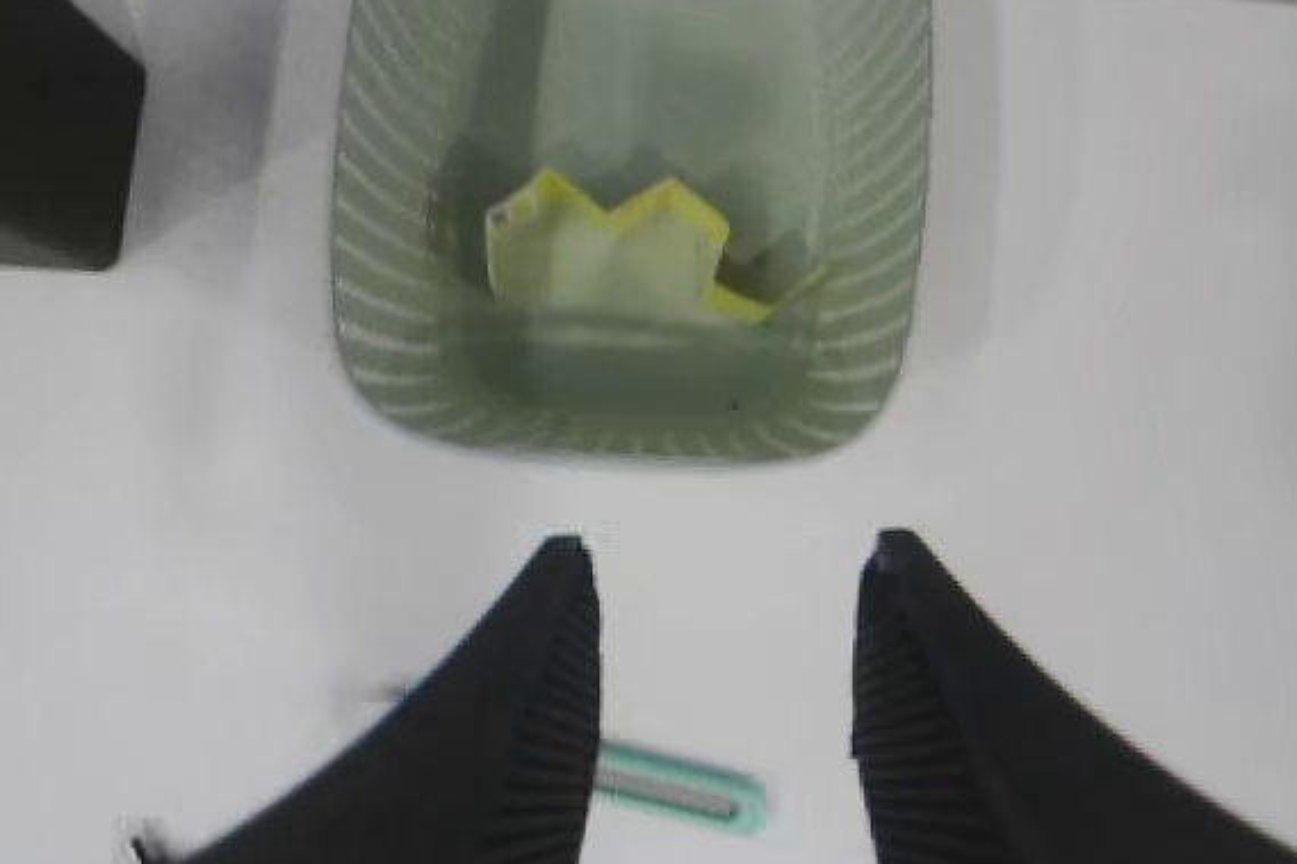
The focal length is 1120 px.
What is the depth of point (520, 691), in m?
0.085
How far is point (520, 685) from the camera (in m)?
0.085
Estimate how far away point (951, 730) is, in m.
0.081
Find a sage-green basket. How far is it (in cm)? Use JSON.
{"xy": [616, 7], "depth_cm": 39.3}
